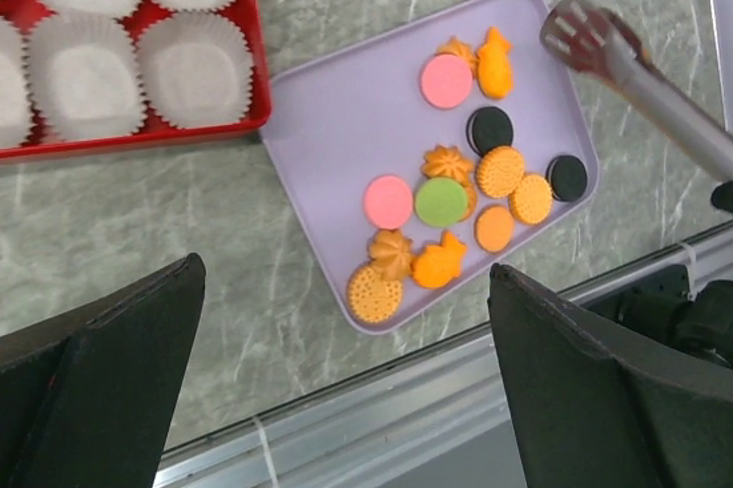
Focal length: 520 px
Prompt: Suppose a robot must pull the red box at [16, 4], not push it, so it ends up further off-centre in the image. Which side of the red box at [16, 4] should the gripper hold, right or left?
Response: left

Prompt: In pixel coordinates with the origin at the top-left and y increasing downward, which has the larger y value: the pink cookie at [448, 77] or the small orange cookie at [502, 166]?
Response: the small orange cookie

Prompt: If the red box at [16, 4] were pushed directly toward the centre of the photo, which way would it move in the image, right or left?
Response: right

